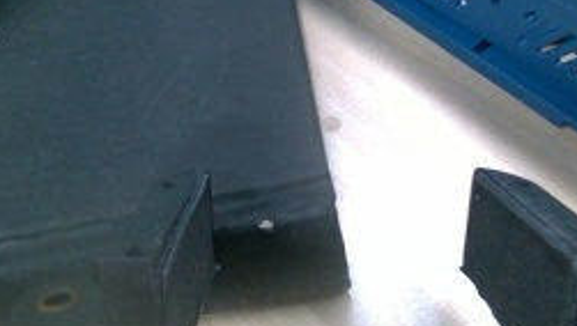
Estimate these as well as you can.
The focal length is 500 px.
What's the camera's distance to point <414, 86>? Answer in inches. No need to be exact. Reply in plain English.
The depth of point <414, 86> is 7 inches.

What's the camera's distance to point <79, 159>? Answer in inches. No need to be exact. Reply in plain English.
The depth of point <79, 159> is 4 inches.

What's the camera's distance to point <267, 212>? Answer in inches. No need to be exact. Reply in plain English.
The depth of point <267, 212> is 4 inches.

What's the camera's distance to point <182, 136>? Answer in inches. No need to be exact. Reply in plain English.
The depth of point <182, 136> is 4 inches.

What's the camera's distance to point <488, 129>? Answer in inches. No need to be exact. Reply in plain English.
The depth of point <488, 129> is 6 inches.

